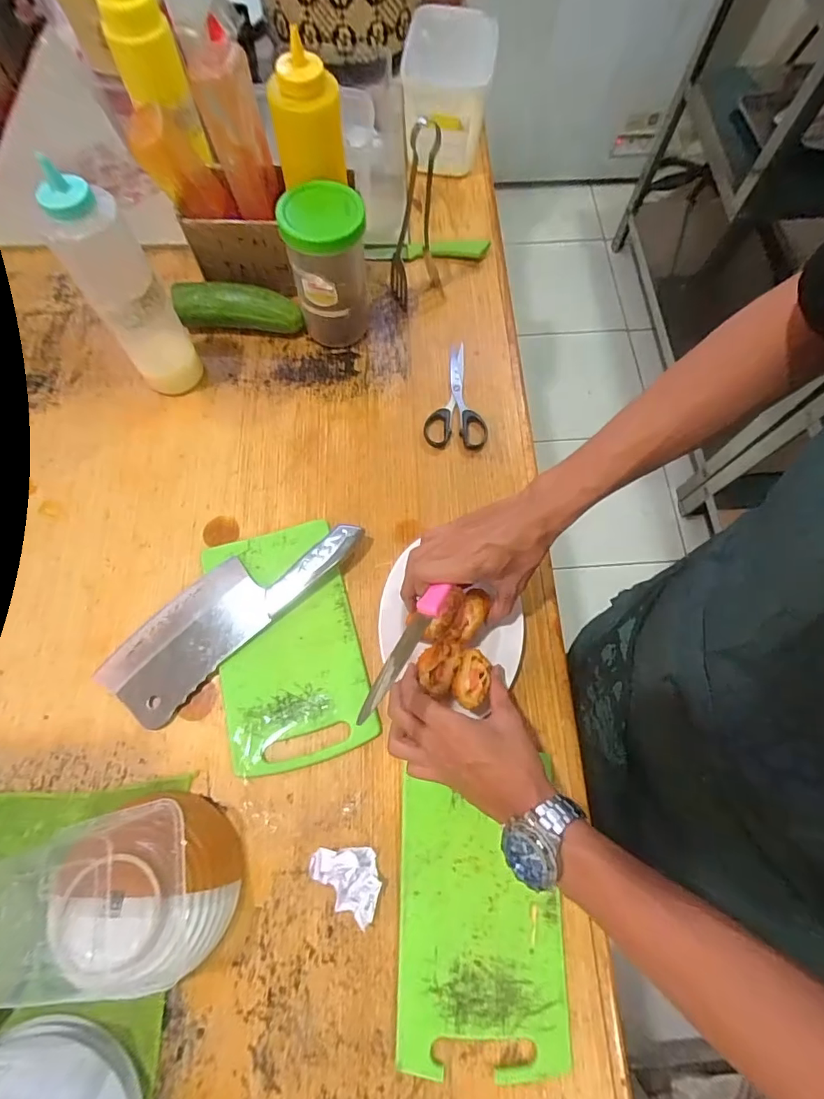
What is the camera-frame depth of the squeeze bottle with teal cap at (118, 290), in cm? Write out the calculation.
Edges: (40, 154), (185, 394)
Real span parallel to the image plane ≈ 28.5 cm
Span in the image = sqrt((185 - 40)^2 + (394 - 154)^2) = 280 px
Focal length ≈ 490 px
Depth = focal length * real span / span in the image = 490 * 28.5 / 280 = 49.9 cm
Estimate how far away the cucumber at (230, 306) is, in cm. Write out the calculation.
Edges: (173, 305), (301, 312)
Real span parallel to the image plane ≈ 16.2 cm
Span in the image = sqrt((301 - 173)^2 + (312 - 305)^2) = 128 px
Depth = focal length * real span / span in the image = 490 * 16.2 / 128 = 62.0 cm
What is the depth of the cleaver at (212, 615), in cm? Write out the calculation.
Edges: (137, 722), (349, 524)
Real span parallel to the image plane ≈ 29.3 cm
Span in the image = sqrt((349 - 137)^2 + (722 - 524)^2) = 290 px
Depth = focal length * real span / span in the image = 490 * 29.3 / 290 = 49.5 cm
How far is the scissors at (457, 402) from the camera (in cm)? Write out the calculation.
Edges: (452, 350), (481, 450)
Real span parallel to the image plane ≈ 12.8 cm
Span in the image = sqrt((481 - 452)^2 + (450 - 350)^2) = 104 px
Depth = focal length * real span / span in the image = 490 * 12.8 / 104 = 60.3 cm
